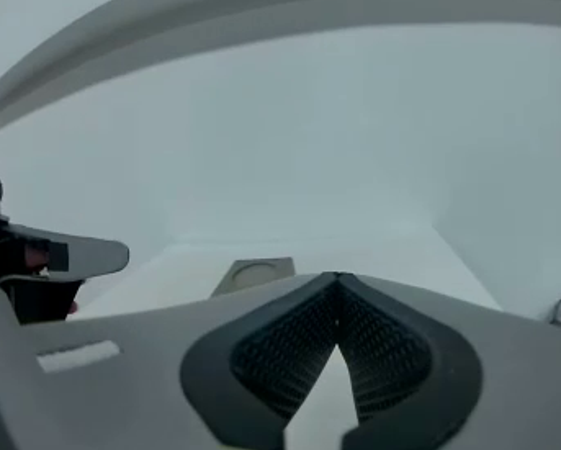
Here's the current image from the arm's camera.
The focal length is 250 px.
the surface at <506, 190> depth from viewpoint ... 20 in
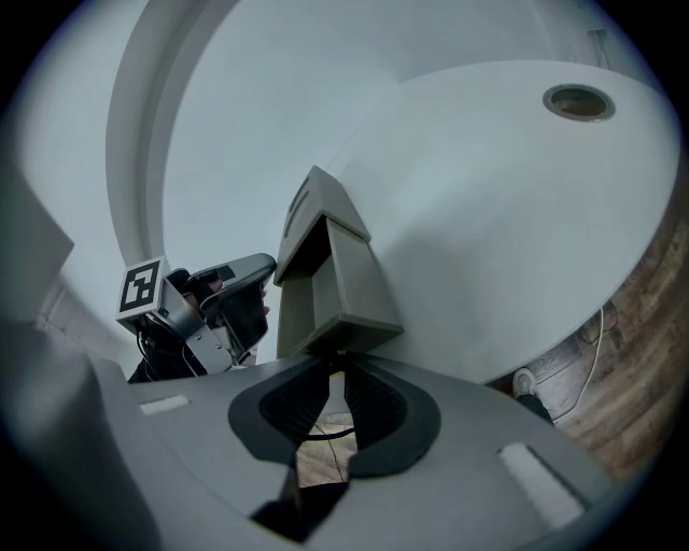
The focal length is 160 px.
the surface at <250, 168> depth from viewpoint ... 17 in
